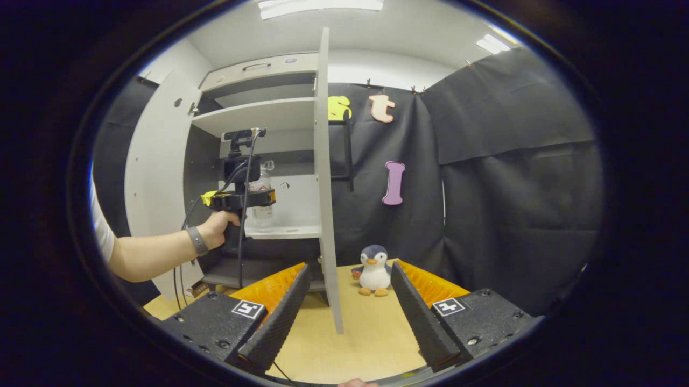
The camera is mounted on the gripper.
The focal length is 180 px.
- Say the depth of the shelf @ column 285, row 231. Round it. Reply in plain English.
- That's 50cm.
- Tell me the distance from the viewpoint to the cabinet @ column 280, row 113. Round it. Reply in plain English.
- Roughly 50cm.
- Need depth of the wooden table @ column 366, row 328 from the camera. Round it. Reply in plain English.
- Looks like 44cm.
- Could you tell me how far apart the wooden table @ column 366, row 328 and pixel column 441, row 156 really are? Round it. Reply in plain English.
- Estimated: 117cm.
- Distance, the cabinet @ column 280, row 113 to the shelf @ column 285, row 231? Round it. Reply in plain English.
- Around 45cm.
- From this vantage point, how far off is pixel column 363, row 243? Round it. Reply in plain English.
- Roughly 104cm from the viewpoint.
